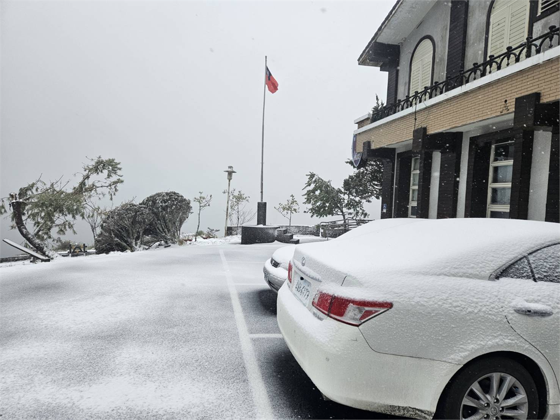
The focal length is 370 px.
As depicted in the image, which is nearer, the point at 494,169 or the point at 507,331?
the point at 507,331

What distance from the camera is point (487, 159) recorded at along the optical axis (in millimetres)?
9898

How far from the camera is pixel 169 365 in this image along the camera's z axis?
11.4 ft

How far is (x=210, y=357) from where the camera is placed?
3.67 m

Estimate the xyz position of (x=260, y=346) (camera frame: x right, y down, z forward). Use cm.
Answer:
(-21, 147, 401)

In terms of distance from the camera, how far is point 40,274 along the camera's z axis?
24.9 feet

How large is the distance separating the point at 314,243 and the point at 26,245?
20.3 meters

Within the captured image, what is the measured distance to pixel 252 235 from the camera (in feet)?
53.9

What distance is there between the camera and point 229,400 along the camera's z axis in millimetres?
2871

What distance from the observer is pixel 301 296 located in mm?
2973

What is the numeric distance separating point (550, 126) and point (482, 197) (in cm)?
360

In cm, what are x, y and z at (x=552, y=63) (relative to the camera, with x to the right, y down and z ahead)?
(444, -239, 608)

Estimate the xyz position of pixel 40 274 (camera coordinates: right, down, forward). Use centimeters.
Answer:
(-488, 131, 760)

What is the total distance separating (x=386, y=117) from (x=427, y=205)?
3094mm

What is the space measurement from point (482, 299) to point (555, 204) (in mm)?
6268

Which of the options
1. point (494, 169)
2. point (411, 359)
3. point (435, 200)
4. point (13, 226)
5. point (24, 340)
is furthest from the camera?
point (13, 226)

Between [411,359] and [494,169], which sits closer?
[411,359]

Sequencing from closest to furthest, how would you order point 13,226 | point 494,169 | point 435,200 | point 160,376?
point 160,376
point 494,169
point 435,200
point 13,226

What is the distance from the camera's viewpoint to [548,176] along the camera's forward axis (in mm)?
7320

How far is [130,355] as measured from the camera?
3.67 m

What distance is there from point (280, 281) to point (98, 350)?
2436mm

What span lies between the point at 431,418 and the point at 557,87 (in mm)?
6095

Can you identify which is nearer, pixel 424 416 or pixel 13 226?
pixel 424 416
